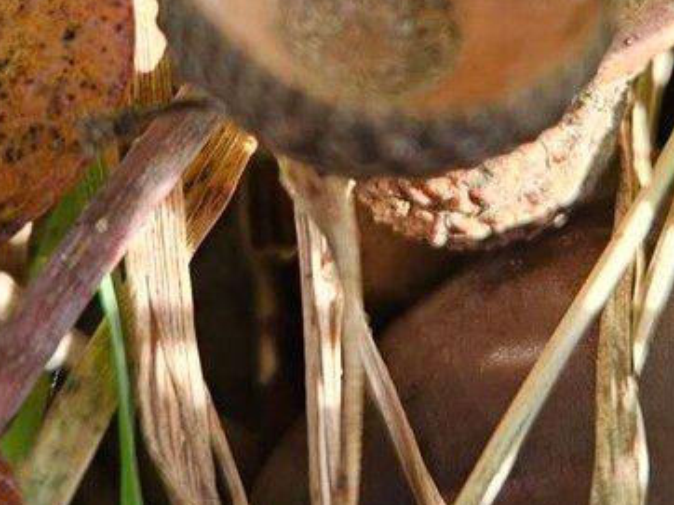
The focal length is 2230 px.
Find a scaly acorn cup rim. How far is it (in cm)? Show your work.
Pixel: (350, 120)
Edges: (168, 38), (600, 56)
Size in pixels = √((600 − 168)² + (56 − 38)²) = 432 px
True size ≈ 1.5 cm
Distance from the camera = focal length × true size / size in pixels = 2230 × 1.5 / 432 = 7.7 cm
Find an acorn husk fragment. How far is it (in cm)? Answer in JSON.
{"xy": [507, 183], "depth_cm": 8.6}
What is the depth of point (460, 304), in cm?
9.0
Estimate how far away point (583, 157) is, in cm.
8.9
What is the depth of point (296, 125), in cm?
7.5
